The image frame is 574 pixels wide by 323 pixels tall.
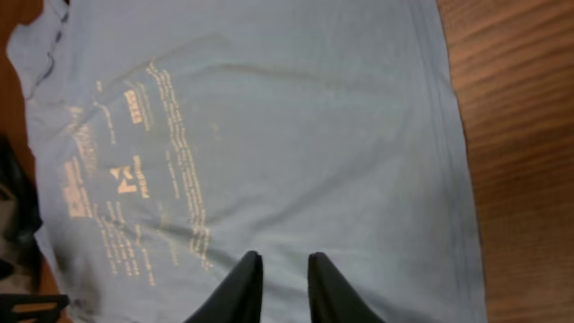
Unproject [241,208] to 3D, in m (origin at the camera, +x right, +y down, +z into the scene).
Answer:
(-0.042, 0.047, 0.285)

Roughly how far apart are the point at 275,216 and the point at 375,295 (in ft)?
0.340

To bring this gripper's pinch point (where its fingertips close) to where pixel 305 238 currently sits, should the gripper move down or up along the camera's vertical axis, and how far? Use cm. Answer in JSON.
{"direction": "down", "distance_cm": 3.3}

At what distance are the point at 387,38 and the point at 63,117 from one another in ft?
1.577

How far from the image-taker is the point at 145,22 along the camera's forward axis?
0.318m

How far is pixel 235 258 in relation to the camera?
0.979 ft

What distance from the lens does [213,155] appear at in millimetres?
293

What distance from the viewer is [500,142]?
17.3 cm

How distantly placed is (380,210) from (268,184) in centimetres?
10.0

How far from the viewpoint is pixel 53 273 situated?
0.548m

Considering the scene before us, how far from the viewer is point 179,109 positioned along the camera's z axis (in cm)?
31.0

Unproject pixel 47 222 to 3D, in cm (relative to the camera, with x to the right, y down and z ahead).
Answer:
(-43.5, 11.5, 52.9)

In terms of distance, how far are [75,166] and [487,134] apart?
1.713 ft

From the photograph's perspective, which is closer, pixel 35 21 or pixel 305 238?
pixel 305 238

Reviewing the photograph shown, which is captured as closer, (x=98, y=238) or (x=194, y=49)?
(x=194, y=49)

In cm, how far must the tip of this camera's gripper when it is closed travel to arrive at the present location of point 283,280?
19.2

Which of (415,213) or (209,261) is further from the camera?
(209,261)

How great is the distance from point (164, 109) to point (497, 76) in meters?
0.300

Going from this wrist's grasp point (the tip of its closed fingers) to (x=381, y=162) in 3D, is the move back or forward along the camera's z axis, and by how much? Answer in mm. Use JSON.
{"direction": "forward", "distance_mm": 116}

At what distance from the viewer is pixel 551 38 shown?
155 millimetres

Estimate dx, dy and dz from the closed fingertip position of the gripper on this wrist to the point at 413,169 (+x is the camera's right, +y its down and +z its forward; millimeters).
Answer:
(89, -29, 105)

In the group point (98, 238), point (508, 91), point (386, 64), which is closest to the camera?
point (508, 91)

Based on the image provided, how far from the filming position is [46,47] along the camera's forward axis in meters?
0.441

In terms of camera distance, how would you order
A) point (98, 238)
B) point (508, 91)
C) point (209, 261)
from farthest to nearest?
point (98, 238)
point (209, 261)
point (508, 91)

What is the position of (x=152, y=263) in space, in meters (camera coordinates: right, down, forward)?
(-0.173, 0.134, 0.377)

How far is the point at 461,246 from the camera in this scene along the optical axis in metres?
0.191

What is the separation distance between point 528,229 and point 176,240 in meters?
0.328
